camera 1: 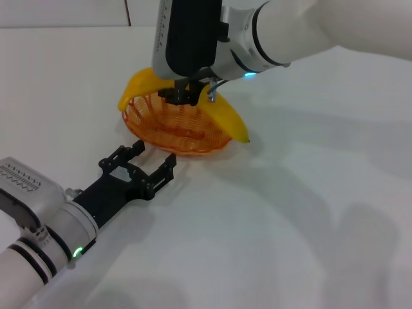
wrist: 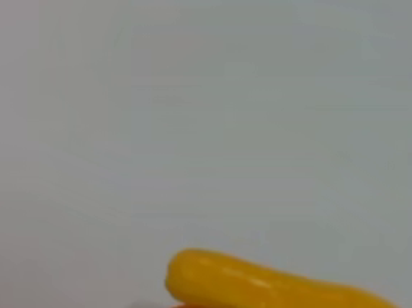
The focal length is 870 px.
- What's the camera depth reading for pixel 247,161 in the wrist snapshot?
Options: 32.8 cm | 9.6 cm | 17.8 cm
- 32.8 cm
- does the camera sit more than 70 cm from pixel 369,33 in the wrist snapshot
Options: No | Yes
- No
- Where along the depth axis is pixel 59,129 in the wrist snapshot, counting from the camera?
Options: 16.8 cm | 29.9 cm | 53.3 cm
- 29.9 cm
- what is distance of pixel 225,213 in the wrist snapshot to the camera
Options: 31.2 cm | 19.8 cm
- 31.2 cm
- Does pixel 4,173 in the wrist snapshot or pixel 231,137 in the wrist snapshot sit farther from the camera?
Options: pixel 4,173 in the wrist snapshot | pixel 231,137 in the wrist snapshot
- pixel 231,137 in the wrist snapshot
